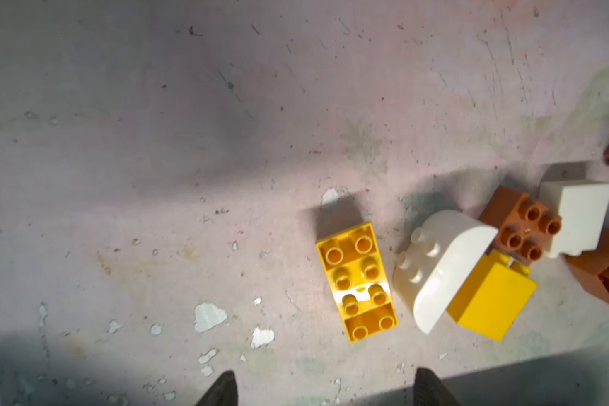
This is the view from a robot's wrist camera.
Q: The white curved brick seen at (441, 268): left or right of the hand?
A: right
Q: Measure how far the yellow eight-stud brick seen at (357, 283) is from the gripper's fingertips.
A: 0.066 m
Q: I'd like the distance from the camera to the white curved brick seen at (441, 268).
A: 0.146 m
